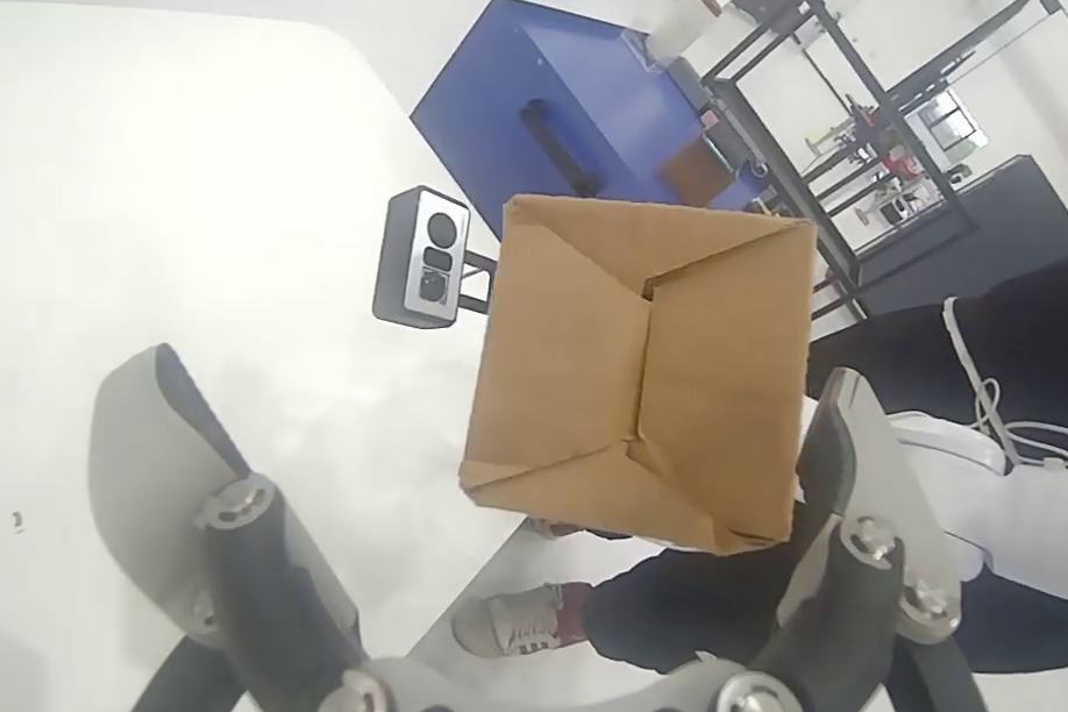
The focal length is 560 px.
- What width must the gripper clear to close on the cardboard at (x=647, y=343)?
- 83 millimetres
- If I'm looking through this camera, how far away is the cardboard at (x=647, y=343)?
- 147 millimetres
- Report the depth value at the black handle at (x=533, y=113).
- 695 millimetres
